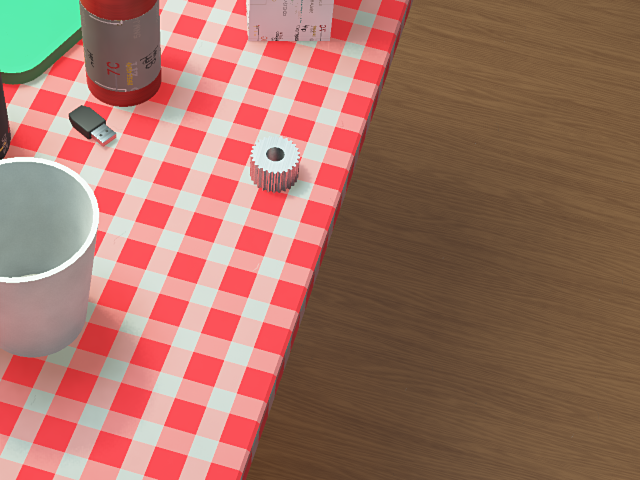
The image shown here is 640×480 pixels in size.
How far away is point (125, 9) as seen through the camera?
2.833 feet

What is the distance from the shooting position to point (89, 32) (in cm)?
88.8

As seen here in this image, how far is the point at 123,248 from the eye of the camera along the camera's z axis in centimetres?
86.5

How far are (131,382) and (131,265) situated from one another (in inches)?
3.27

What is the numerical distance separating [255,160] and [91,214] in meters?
0.151

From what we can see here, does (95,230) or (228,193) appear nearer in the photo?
(95,230)

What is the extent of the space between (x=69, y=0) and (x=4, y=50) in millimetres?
64

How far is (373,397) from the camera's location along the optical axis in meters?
1.523

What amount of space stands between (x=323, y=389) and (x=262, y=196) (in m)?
0.657

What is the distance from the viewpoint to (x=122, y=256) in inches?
33.92

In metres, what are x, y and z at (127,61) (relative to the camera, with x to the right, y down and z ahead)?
(-0.124, -0.115, 0.900)

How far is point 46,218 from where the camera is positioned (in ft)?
2.659

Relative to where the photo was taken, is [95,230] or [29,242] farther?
[29,242]

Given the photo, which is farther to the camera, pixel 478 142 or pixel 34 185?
pixel 478 142

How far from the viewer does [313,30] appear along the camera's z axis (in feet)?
3.194

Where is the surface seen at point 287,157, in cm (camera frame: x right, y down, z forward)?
(-2.1, -5.3, 89.2)

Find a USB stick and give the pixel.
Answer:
(91, 125)

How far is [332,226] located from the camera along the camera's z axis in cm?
90.8
